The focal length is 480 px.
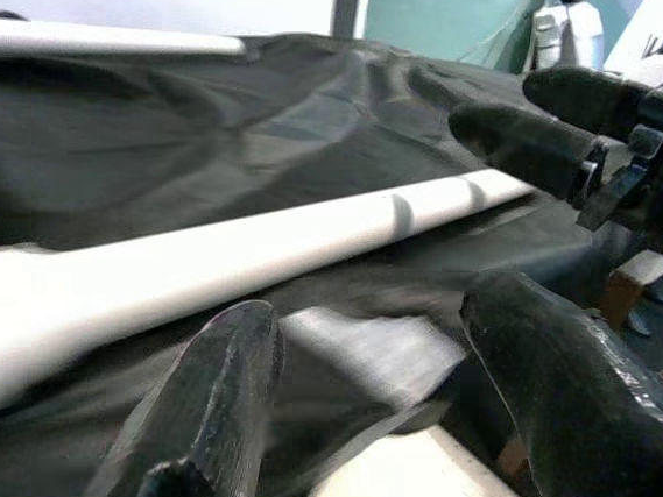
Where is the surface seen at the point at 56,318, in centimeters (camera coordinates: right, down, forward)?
(-8.6, 2.2, 14.7)

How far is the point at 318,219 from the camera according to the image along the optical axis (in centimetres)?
23.7

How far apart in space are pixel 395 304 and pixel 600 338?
164mm

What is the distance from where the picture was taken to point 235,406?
68 mm

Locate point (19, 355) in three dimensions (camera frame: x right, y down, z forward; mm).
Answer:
(-91, 31, 137)

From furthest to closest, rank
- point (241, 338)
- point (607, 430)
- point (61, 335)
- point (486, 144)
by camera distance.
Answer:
point (486, 144) > point (61, 335) > point (241, 338) > point (607, 430)

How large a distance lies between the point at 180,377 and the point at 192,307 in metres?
0.124

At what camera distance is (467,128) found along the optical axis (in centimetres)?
19.9

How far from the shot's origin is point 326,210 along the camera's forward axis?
246 millimetres

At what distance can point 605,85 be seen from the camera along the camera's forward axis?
184mm

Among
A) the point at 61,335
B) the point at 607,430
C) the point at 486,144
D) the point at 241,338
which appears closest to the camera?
the point at 607,430

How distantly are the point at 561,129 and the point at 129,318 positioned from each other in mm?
171

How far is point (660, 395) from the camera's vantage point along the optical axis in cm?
6.0

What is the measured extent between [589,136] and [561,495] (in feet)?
0.456

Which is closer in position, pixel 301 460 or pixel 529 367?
pixel 529 367

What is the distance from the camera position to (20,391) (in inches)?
5.64

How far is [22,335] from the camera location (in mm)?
138

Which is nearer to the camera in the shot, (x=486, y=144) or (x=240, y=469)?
(x=240, y=469)

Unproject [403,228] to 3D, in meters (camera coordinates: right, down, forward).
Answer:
(0.042, -0.011, 0.273)

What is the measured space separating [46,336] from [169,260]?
0.051m

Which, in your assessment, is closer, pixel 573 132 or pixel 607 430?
pixel 607 430

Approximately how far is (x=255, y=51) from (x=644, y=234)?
2.094 feet

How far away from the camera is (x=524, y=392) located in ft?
0.261
